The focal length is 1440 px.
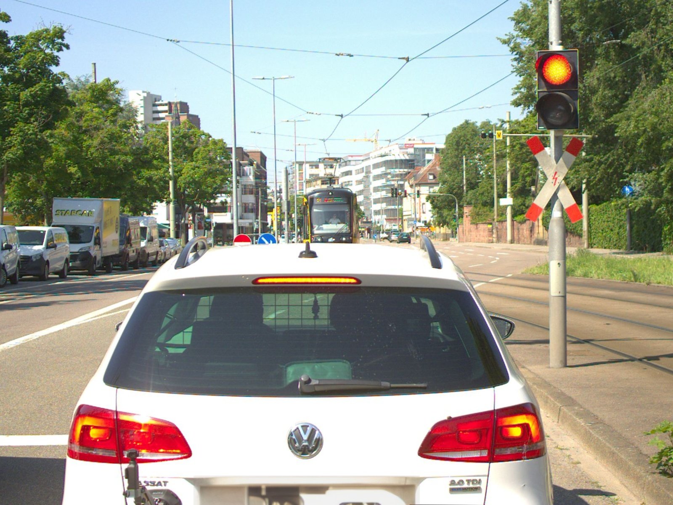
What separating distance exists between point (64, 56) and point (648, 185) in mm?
28297

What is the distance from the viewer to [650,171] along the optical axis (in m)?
64.6

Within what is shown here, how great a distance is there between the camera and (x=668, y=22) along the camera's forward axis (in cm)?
5496

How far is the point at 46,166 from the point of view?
6336 centimetres

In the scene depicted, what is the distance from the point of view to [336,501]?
4.40 meters

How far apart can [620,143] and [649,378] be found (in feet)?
164

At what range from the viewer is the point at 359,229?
218 feet

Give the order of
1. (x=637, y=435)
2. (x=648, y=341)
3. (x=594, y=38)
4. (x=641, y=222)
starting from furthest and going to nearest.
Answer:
1. (x=641, y=222)
2. (x=594, y=38)
3. (x=648, y=341)
4. (x=637, y=435)

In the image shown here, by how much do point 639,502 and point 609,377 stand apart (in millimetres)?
5098

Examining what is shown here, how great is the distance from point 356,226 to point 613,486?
2321 inches

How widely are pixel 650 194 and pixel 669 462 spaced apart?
176 feet

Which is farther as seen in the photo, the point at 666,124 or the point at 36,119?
the point at 36,119

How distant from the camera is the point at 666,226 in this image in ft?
209

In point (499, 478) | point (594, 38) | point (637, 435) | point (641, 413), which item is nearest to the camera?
point (499, 478)

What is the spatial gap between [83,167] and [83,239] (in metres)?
18.6

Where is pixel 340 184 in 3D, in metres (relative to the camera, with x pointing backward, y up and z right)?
(-68.55, 3.21, 0.19)

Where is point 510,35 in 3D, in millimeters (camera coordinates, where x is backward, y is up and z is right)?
(-62955, 9413, 7609)

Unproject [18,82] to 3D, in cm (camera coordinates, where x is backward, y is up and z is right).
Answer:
(-5733, 670, -1265)

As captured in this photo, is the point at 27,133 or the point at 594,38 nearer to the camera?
the point at 27,133

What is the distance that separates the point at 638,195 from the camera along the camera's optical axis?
223ft

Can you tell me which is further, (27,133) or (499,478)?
(27,133)

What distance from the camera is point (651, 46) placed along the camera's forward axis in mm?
57399

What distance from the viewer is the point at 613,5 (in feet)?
182
